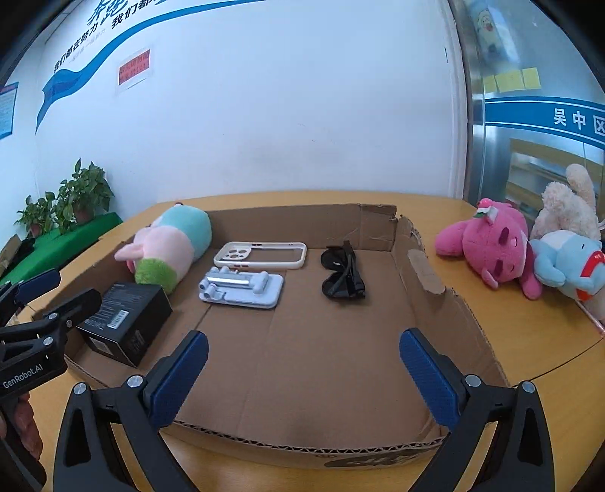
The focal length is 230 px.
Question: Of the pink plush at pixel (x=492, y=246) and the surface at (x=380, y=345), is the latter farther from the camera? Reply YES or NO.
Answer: NO

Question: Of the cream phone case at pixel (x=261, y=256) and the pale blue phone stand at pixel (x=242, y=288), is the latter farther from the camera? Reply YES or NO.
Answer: NO

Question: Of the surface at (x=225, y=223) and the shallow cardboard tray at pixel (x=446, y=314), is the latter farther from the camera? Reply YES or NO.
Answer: NO

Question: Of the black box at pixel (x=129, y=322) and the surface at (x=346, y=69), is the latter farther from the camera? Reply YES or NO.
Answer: YES

